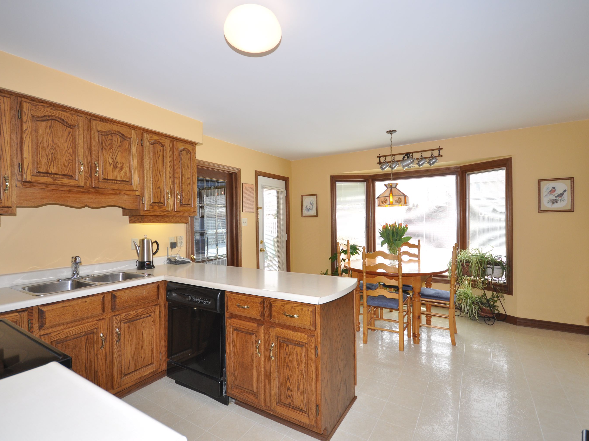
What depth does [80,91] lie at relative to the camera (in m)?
2.29

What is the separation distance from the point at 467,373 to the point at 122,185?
3413 mm

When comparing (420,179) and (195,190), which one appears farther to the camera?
(420,179)

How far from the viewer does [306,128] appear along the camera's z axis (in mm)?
3599

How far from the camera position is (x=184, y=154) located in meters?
3.15

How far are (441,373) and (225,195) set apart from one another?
3220mm

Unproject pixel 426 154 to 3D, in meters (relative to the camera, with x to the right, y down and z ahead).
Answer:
(1.95, -0.97, 4.41)

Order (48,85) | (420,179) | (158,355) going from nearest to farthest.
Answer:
(48,85), (158,355), (420,179)

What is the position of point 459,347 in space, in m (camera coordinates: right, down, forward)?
(1.72, 1.33, 3.13)

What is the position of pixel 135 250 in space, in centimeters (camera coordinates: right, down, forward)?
(-158, 30, 296)

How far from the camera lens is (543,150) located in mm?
3622

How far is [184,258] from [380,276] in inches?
87.2

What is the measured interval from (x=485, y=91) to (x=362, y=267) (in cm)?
201

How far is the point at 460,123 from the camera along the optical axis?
351 cm

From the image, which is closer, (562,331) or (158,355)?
(158,355)

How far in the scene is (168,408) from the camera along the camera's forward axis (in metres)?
2.17

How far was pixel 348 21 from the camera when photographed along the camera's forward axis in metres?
1.69

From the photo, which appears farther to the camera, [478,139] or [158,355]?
[478,139]

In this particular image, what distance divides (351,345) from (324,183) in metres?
3.36

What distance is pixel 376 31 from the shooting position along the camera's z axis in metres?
1.78

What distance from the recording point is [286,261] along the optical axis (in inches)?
209

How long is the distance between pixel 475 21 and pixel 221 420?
9.73 feet

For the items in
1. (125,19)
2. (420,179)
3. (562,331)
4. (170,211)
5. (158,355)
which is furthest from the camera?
(420,179)
